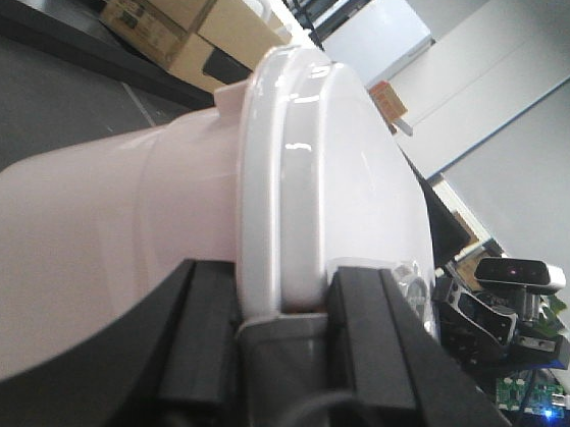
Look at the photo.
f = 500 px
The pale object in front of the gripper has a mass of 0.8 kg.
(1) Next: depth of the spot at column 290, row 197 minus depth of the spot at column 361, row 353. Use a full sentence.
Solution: With the spot at column 361, row 353 set to zero depth, the spot at column 290, row 197 sits at 2.5 centimeters.
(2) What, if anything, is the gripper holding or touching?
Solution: The gripper appears to be touching a large, smooth, pale object.
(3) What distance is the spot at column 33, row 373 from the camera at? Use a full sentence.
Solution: Along the camera's viewing axis, the spot at column 33, row 373 is 6.8 centimeters out.
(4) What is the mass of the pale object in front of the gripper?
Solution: The pale object has a mass of 0.8 kg.
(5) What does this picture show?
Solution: It shows a close-up, tilted view of a large pale object in front of a gripper, with boxes and a black and white device in the background.
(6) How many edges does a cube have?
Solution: A cube has 12 edges.
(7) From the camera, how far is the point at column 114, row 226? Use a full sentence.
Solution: Measured from the camera, the point at column 114, row 226 is 13.8 centimeters away.
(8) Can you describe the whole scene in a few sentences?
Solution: A big, smooth, pale rounded object fills much of the view, with dark gripper parts at the bottom edge. Behind it are a dark surface, some brown boxes and a bright white area, all tilted by the camera angle. On the right is a black and white device, with some green foliage near the edge.
